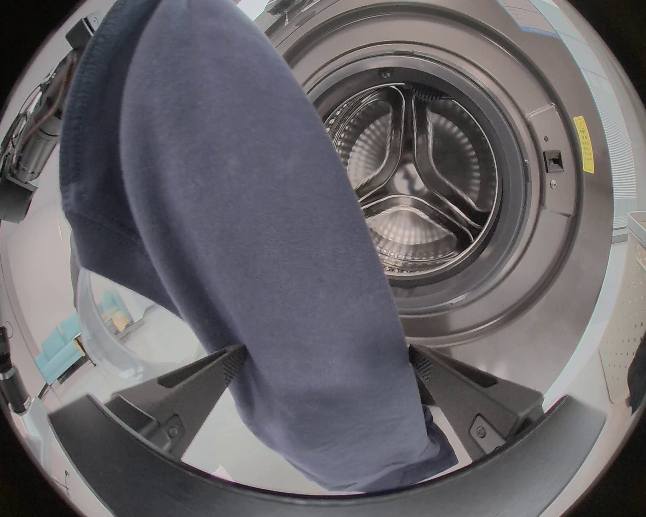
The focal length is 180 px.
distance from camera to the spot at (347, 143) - 17.2 inches.
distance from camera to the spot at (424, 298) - 8.3 inches.
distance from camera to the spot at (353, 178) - 18.9 inches.
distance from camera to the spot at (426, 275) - 10.0 inches.
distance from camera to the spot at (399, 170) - 15.4 inches.
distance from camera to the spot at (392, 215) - 18.6 inches.
